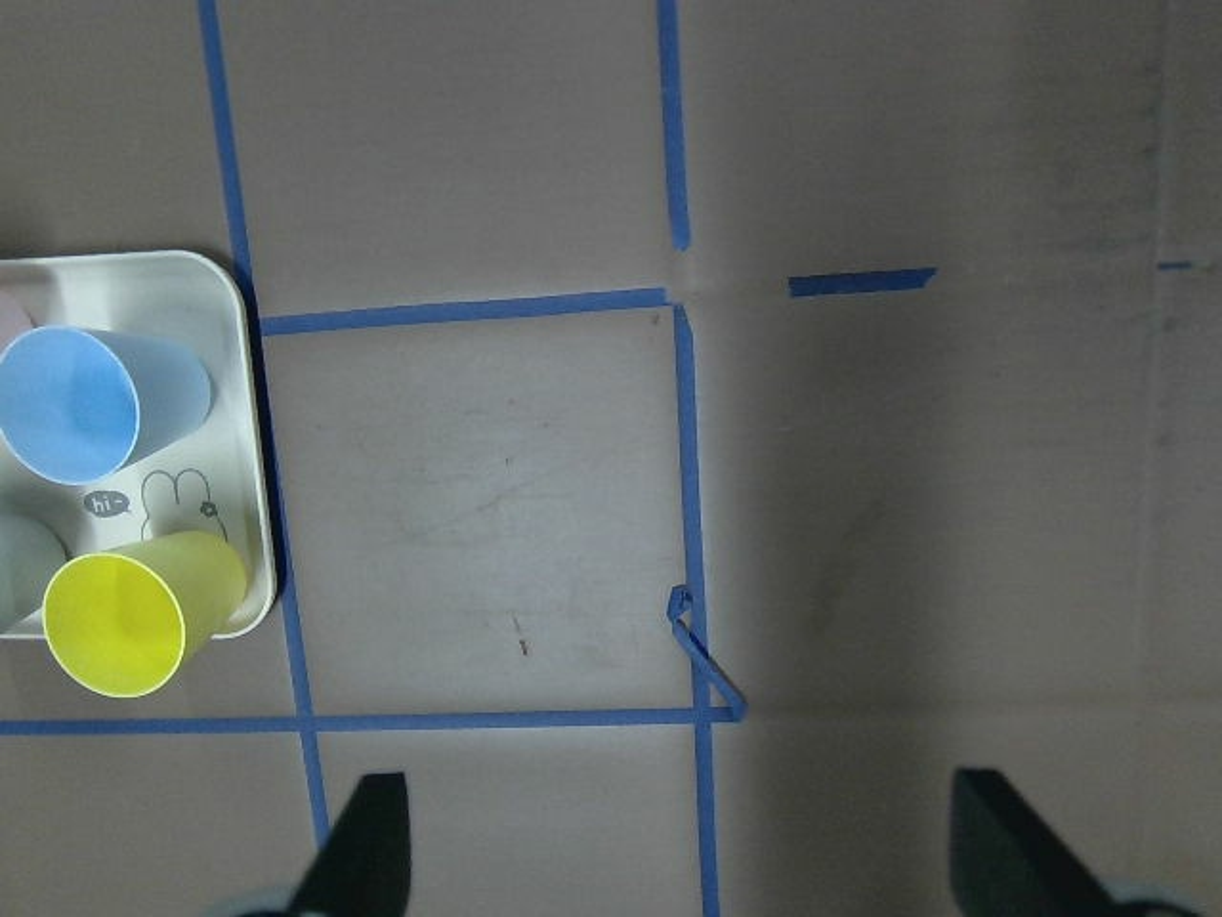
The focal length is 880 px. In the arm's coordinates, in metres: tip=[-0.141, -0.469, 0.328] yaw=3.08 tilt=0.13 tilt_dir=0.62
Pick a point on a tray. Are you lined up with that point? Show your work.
Tray: pixel (205, 486)
Spot straight below the gripper: (698, 455)
Offset right in the image: about -0.284 m
Offset up in the image: about -0.020 m
Image right, in the arm's axes = (cos(yaw), sin(yaw)) = (cos(3.08), sin(3.08)) = (-0.998, 0.062)
Image up, in the arm's axes = (-sin(yaw), cos(yaw)) = (-0.062, -0.998)
Move = offset right * image right + offset up * image up = -0.284 * (-0.998, 0.062) + (-0.020) * (-0.062, -0.998) = (0.285, 0.002) m
Goal = tip + move = (-0.141, -0.469) + (0.285, 0.002) = (0.144, -0.467) m
Distance to move = sqrt(0.285^2 + 0.002^2) = 0.285 m
Lined up (within 0.02 m)? 0.285 >= 0.02, so no
